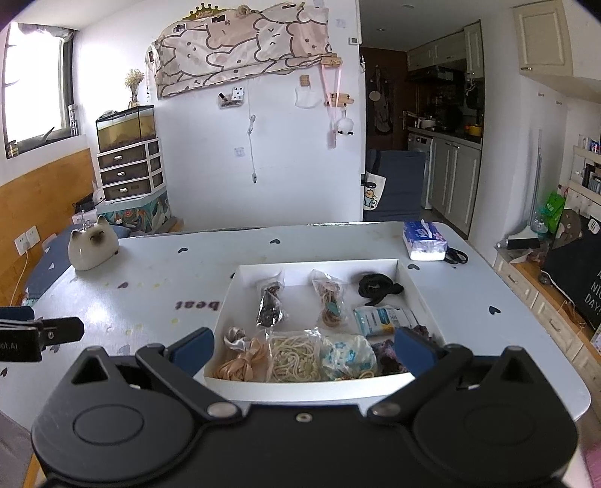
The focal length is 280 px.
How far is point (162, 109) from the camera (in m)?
1.26
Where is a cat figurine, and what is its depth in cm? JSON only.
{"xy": [94, 244], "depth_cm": 63.7}
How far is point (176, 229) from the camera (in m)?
1.54
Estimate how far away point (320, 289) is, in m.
0.52
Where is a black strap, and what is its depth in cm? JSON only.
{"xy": [374, 287], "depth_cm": 51.0}
